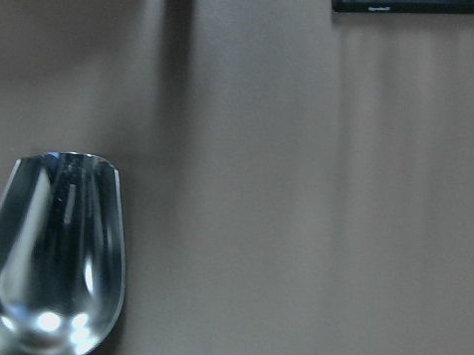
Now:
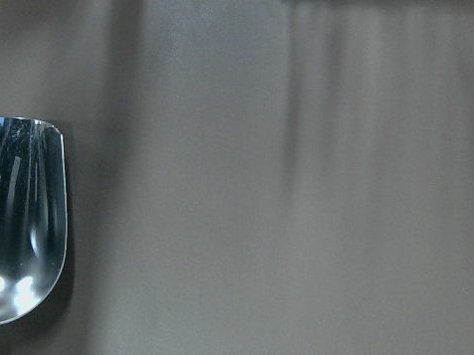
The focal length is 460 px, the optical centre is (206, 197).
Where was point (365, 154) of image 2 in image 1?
[420, 182]
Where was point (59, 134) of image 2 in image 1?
[112, 168]
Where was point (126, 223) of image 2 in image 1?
[178, 256]
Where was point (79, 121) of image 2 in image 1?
[129, 154]
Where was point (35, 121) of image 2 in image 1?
[87, 156]
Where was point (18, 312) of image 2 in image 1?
[76, 351]
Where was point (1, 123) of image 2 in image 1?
[57, 158]
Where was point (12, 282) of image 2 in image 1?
[67, 319]
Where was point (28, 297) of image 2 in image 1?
[84, 334]
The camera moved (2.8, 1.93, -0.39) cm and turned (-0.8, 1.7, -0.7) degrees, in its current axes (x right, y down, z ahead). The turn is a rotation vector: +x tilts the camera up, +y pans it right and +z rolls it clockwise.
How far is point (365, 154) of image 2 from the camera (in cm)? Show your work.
In image 1: (420, 182)
Lens distortion: small
Without the rotation = (420, 182) rotated by (0.8, -1.7, 0.7) degrees = (404, 178)
Parallax in x = 404 - 365 = 39 px
Pixels from centre = 404 - 206 = 198 px
Depth = (focal length · move right - pixels from centre · move ahead) / parallax = (460 · 2.8 - 198 · (-0.39)) / 39 = (1288 - (-77.22)) / 39 = 1365.22 / 39 = 35.0 cm
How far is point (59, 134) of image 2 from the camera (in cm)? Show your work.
In image 1: (112, 168)
Lens distortion: small
Without the rotation = (112, 168) rotated by (0.8, -1.7, 0.7) degrees = (98, 160)
Parallax in x = 98 - 59 = 39 px
Pixels from centre = 98 - 206 = -108 px
Depth = (focal length · move right - pixels from centre · move ahead) / parallax = (460 · 2.8 - (-108) · (-0.39)) / 39 = (1288 - 42.12) / 39 = 1245.88 / 39 = 31.9 cm
